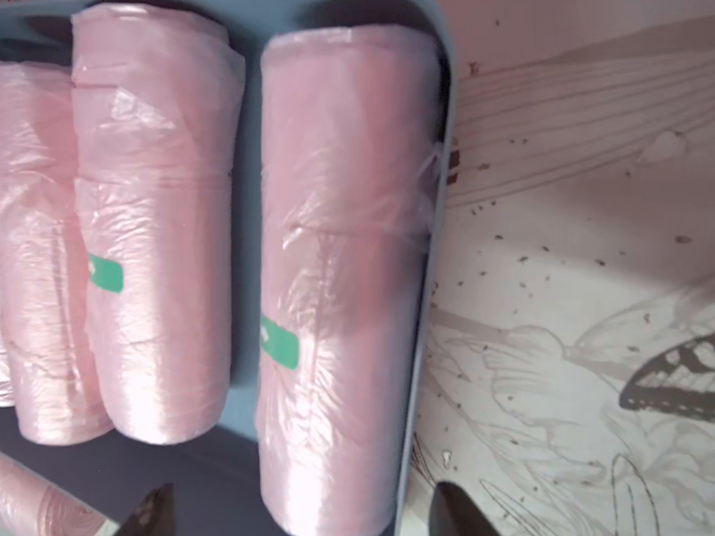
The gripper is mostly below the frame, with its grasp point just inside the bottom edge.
Question: What's the along-axis gap between the gripper tips and the green sticker near column 280, row 342?
Answer: ~1.7 inches

Question: Sideways distance, fingertips to the green sticker near column 280, row 342?
Answer: 0.3 inches to the left

Question: Where does the roll near column 157, row 66 sit, left or right, with respect to the gripper?
Answer: left

